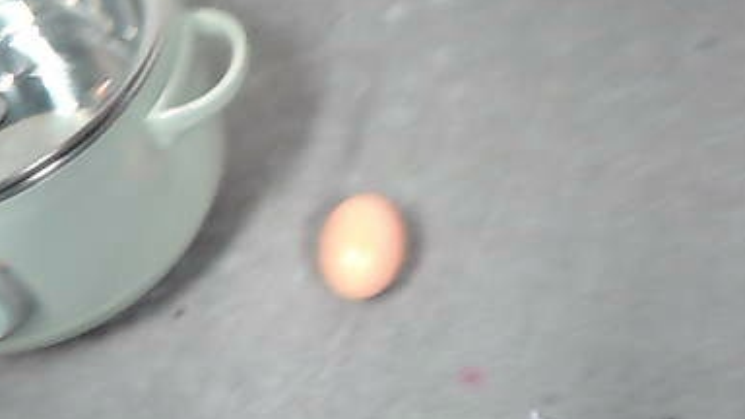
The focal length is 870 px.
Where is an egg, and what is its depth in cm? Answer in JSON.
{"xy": [361, 249], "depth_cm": 44.0}
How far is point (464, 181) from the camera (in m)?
0.491
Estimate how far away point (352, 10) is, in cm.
58.0
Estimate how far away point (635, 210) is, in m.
0.460
